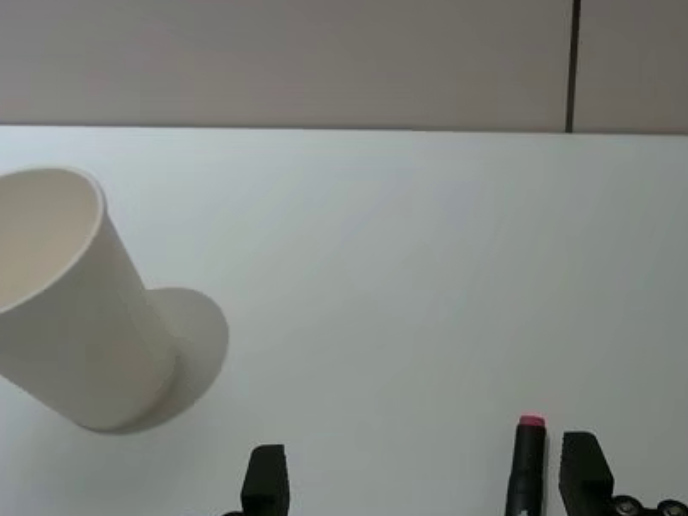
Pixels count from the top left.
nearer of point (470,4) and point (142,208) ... Point (470,4).
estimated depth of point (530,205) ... 16 in.
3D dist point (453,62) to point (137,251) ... 9 in.
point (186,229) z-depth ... 17 in.
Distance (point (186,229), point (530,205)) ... 9 in.
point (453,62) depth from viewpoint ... 16 in.
